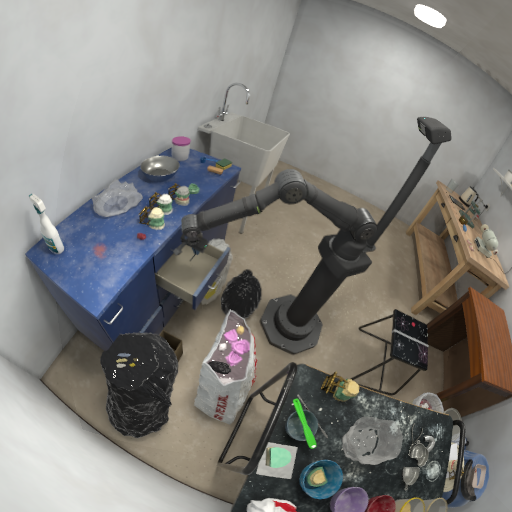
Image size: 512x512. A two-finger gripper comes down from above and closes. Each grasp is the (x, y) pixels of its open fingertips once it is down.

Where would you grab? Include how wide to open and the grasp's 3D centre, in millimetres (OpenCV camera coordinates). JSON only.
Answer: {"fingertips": [[275, 442], [279, 469]], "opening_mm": 90, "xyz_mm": [62, 581, 585]}

